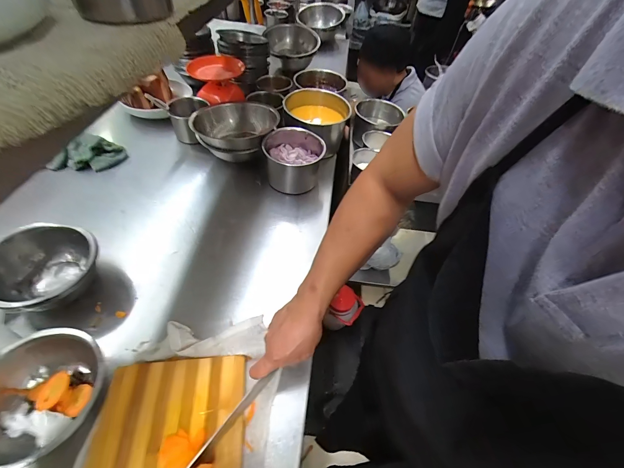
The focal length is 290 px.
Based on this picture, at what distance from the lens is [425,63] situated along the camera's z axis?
1.839 metres

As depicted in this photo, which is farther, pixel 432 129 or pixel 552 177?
pixel 432 129

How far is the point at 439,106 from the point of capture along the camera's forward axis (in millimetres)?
278

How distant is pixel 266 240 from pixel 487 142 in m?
0.517

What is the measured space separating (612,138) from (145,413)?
22.60 inches

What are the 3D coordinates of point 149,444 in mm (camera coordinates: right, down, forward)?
(-224, 291, 398)

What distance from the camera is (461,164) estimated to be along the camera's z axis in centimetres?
24.9

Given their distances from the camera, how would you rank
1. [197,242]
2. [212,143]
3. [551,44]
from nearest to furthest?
[551,44] → [197,242] → [212,143]

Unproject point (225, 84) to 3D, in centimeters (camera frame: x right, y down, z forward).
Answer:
(-26.5, -45.8, 88.5)

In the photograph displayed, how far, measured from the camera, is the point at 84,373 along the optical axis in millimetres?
469

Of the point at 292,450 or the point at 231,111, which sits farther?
the point at 231,111

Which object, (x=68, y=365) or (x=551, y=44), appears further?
(x=68, y=365)

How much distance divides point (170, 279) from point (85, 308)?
0.489 ft

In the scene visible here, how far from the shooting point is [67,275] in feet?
1.845

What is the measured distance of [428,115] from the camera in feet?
0.975

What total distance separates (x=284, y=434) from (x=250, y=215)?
44.8cm

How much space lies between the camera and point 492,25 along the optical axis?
22.0cm

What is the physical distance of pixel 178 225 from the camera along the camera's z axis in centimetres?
68.1

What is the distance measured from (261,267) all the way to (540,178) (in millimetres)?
521

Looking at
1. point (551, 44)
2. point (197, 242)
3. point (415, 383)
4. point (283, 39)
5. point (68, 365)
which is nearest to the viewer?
point (551, 44)

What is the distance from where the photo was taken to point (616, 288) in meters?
0.145

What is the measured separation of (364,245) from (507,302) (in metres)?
0.205

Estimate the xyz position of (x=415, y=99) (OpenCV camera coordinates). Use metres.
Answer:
(0.433, -0.566, 1.209)
